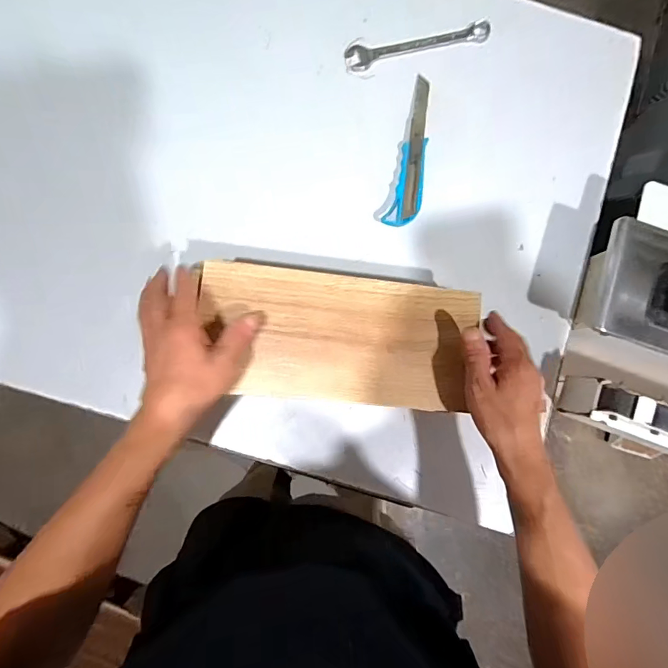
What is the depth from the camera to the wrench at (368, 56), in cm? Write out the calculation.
Edge pixels: (344, 60), (489, 35)
Actual size across the view ≈ 19.8 cm
Apparent size = √((489 − 344)² + (60 − 35)²) = 147 px
Focal length ≈ 420 px
Depth = focal length × actual size / apparent size = 420 × 19.8 / 147 = 56.6 cm
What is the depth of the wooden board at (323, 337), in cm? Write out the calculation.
Edge pixels: (198, 285), (481, 317)
Actual size across the view ≈ 30.6 cm
Apparent size = √((481 − 198)² + (317 − 285)²) = 285 px
Depth = focal length × actual size / apparent size = 420 × 30.6 / 285 = 45.1 cm
